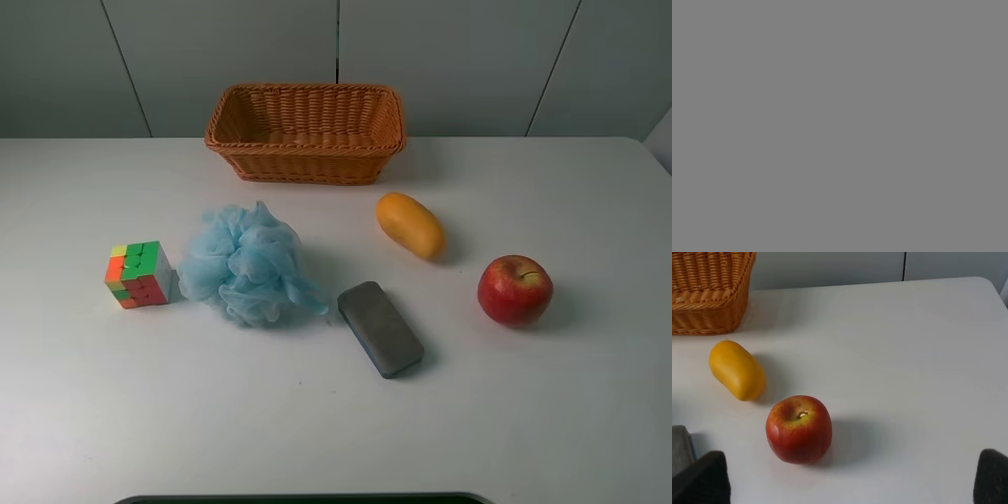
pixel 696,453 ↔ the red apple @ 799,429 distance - 17.0 centimetres
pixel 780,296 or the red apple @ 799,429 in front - the red apple @ 799,429
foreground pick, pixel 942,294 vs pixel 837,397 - pixel 837,397
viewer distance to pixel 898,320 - 51.5 centimetres
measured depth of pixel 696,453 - 35.4 centimetres
